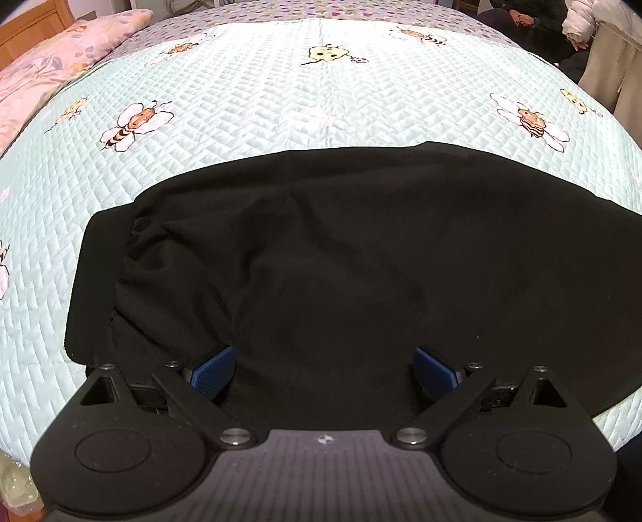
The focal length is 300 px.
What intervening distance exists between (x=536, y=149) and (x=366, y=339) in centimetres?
35.2

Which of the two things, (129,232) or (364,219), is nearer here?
(129,232)

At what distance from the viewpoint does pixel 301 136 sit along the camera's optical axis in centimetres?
28.4

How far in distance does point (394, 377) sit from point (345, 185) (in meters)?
0.15

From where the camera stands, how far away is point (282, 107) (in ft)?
1.05

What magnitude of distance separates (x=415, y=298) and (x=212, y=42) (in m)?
0.75

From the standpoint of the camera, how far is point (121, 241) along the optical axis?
167mm

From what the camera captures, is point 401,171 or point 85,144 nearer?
point 401,171

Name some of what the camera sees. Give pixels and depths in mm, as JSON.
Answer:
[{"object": "black garment", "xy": [361, 249], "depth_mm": 202}, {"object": "bee-patterned quilted bed", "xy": [249, 100], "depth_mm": 331}]

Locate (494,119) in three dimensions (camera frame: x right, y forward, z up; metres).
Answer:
(0.236, 0.329, 0.221)

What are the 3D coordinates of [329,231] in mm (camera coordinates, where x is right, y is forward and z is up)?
(3, 207, 32)

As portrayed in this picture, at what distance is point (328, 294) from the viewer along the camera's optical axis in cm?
18.5

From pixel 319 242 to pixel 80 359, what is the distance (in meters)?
0.18

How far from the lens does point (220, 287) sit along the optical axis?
17.7 cm

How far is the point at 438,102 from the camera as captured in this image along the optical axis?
33.7cm

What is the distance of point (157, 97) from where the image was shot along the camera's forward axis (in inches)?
14.35

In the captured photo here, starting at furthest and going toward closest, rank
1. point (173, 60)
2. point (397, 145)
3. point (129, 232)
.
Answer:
point (173, 60) → point (397, 145) → point (129, 232)

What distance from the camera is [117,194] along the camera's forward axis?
0.25 metres
